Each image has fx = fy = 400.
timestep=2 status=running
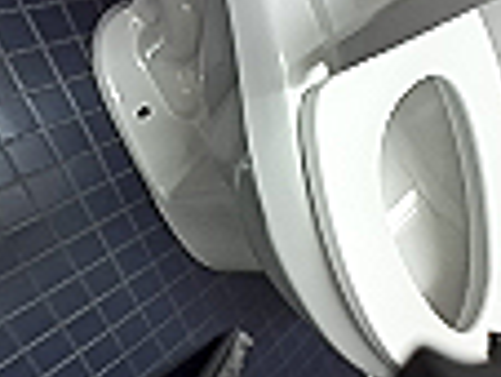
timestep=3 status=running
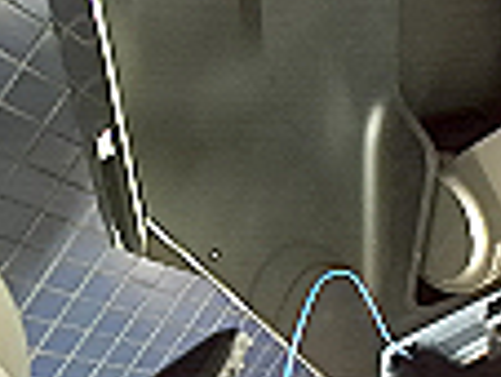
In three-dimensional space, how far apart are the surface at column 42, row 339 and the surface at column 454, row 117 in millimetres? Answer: 640 mm
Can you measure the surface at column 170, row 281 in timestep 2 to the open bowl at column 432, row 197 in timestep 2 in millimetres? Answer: Somewhere around 440 mm.
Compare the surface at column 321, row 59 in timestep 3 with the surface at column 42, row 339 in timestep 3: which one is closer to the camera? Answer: The surface at column 321, row 59 in timestep 3 sits closer.
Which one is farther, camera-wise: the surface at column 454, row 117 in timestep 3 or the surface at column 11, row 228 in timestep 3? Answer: The surface at column 11, row 228 in timestep 3, I'd say.
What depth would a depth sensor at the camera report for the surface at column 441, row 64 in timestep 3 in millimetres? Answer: It's about 372 mm away.
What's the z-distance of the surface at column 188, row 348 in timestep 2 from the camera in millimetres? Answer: I'd say 702 mm.
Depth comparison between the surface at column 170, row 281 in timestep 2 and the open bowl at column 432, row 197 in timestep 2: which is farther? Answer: Looks like the surface at column 170, row 281 in timestep 2.
